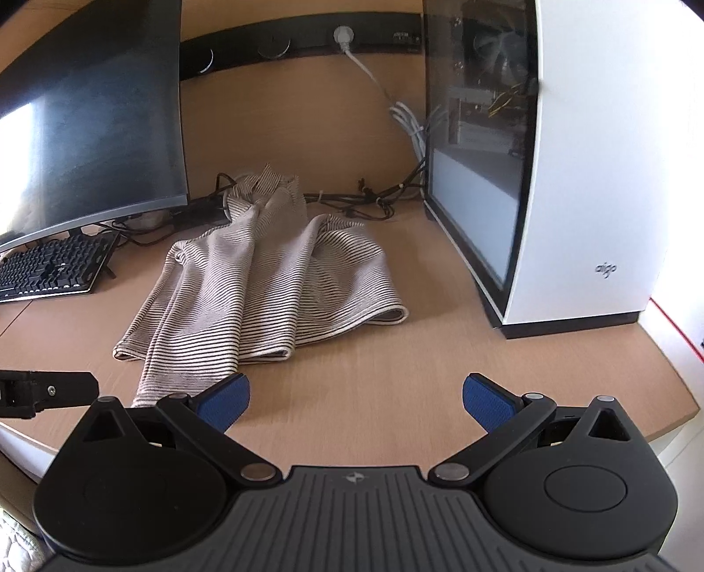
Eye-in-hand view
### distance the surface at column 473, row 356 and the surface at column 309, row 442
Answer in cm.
roughly 15.4 centimetres

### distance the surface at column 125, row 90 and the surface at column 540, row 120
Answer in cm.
roughly 50.2 centimetres

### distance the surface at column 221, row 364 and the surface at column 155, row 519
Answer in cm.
roughly 22.1 centimetres

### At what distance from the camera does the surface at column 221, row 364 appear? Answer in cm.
24.8 centimetres or so.

